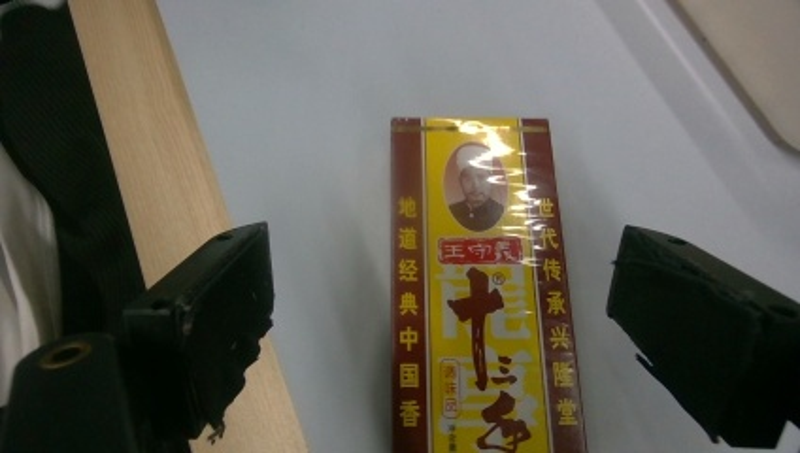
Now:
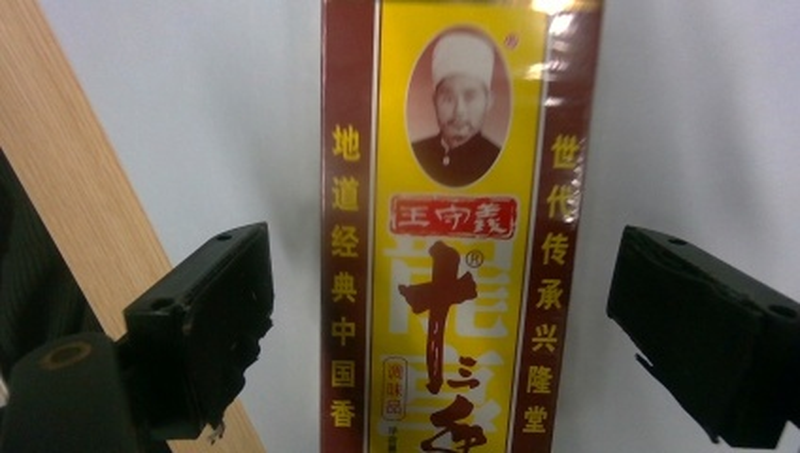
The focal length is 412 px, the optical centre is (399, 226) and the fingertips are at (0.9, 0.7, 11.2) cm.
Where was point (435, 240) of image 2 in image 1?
[470, 266]
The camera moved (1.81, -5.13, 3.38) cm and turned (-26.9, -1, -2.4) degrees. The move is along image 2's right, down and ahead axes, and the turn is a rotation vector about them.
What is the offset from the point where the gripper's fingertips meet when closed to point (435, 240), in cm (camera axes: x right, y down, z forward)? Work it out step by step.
Same point in image 1: (470, 266)
Lens distortion: small
With the camera's turn undone = (470, 266) rotated by (26.9, 1, 2.4) degrees = (485, 68)
Parallax in y = 68 - 240 = -172 px
Pixels from centre = 68 - 226 = -158 px
Depth = (focal length * move down - pixels from centre * move ahead) / parallax = (412 * (-5.13) - (-158) * 3.38) / (-172) = (-2113.56 - (-534.04)) / (-172) = -1579.52 / (-172) = 9.2 cm
Right of the camera = (x - centre x) * depth / focal length = (435 - 399) * 9.2 / 412 = 0.8 cm
Down from the camera = (y - centre y) * depth / focal length = (240 - 226) * 9.2 / 412 = 0.3 cm
Offset = (right, down, depth) - fingertips = (0.8, 0.3, 9.2) - (0.9, 0.7, 11.2) = (-0.1, -0.4, -2.0) cm
Is that point where the fingertips would close? yes
